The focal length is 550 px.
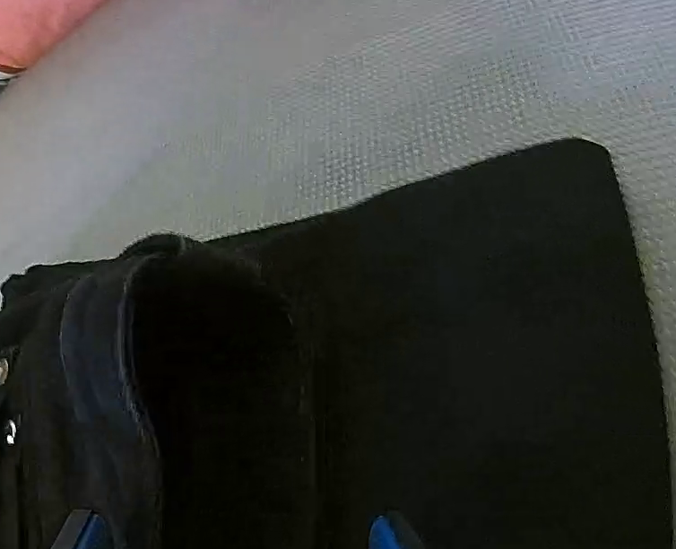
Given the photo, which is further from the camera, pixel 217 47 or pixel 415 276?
pixel 217 47

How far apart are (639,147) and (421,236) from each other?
72mm

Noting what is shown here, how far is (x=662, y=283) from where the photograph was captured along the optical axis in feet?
0.41

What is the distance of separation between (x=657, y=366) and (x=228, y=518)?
11.8cm

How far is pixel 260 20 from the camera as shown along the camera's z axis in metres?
0.28

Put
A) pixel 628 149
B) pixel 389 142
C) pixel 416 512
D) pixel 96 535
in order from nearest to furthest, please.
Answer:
pixel 96 535, pixel 416 512, pixel 628 149, pixel 389 142

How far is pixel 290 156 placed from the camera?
0.704 feet

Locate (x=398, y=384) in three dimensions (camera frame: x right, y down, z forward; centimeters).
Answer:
(1.6, 2.8, 14.1)

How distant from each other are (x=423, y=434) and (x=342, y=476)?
2.4 cm

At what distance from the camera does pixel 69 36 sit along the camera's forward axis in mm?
456

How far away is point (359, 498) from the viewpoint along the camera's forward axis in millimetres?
131

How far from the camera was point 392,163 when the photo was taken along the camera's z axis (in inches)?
7.33

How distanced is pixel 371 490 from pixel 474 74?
0.465 feet

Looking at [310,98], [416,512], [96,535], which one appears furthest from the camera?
[310,98]

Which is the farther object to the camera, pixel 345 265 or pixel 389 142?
pixel 389 142

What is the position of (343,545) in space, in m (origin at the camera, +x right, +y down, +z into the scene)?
(0.003, 0.067, 0.127)

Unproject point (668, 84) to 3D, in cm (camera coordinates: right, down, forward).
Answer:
(10.5, -6.3, 14.5)

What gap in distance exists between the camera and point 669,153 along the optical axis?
13.6 centimetres

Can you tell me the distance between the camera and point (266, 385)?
0.15 m

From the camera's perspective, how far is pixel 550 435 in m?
0.12

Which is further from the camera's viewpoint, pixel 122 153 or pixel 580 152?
pixel 122 153

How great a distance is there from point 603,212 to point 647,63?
0.215 ft

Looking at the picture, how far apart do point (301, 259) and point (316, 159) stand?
51mm
